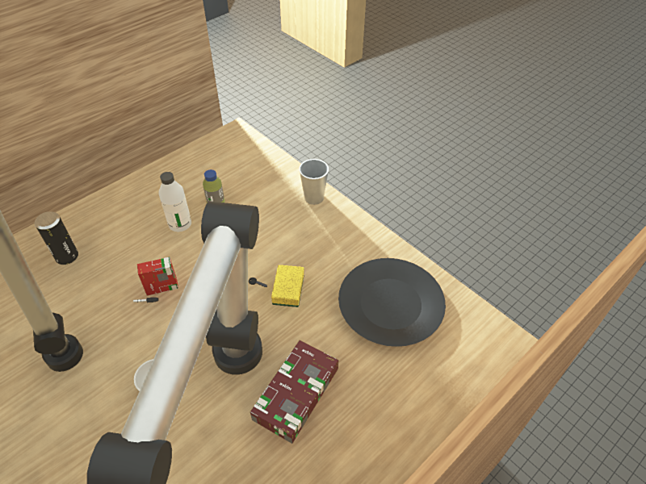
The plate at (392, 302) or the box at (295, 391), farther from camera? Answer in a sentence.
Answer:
Between the plate at (392, 302) and the box at (295, 391), the one lying at greater depth is the plate.
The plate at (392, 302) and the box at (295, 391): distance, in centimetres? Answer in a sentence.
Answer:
The plate at (392, 302) and the box at (295, 391) sit about 31.3 cm from each other.
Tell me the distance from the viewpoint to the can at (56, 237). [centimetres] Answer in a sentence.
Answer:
The distance between the camera and the can at (56, 237) comes out to 122.6 cm.
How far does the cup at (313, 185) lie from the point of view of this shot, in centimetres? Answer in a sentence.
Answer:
Measured from the camera, the cup at (313, 185) is 137.0 cm away.
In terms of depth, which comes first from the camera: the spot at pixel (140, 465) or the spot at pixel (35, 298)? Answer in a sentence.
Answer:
Of the spot at pixel (140, 465) and the spot at pixel (35, 298), nearest the camera position is the spot at pixel (140, 465).
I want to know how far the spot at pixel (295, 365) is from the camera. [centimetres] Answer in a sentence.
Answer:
The scene depth at the spot at pixel (295, 365) is 108.9 cm.
